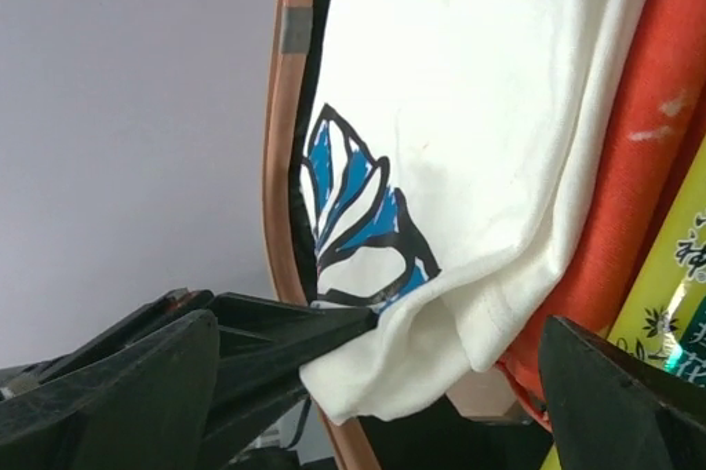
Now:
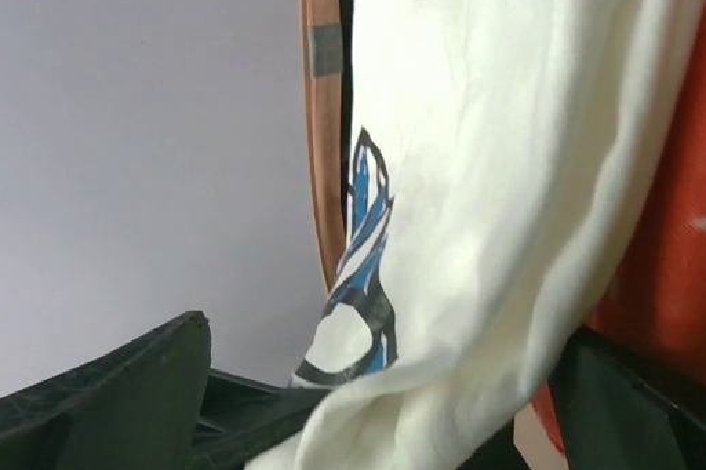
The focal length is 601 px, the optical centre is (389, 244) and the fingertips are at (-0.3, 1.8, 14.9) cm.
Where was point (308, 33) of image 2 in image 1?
[282, 12]
